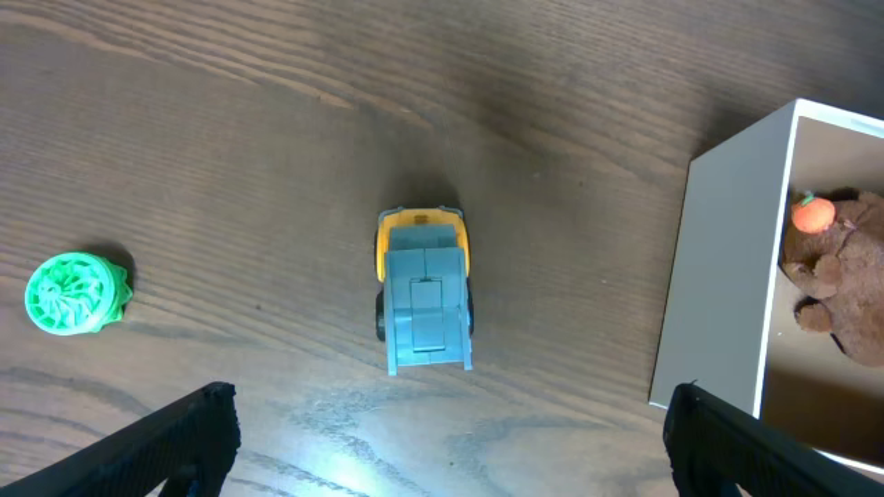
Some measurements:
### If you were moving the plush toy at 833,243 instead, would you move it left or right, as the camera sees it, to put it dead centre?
left

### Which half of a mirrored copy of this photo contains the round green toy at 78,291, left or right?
right

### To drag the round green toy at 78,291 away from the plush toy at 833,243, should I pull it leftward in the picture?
yes

